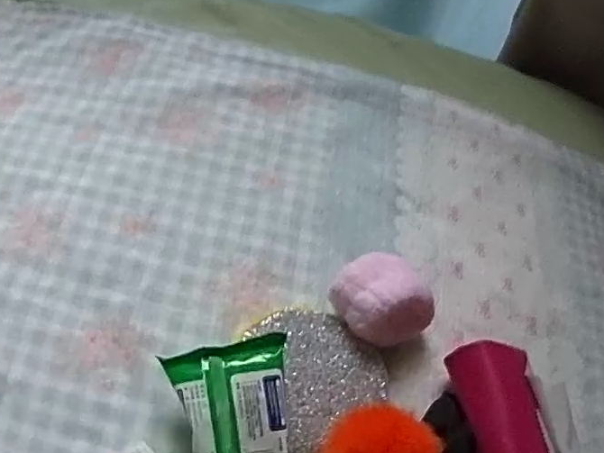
Q: Is it wrong to say that the pink puff sits left of the wipes packet at x=233, y=389 from the camera's point of view?
1) yes
2) no
A: 1
Q: Would a block dropped immediately to the image-right of the wipes packet at x=233, y=389 crowd the space between the wipes packet at x=233, y=389 and the pink puff?
1) yes
2) no
A: 1
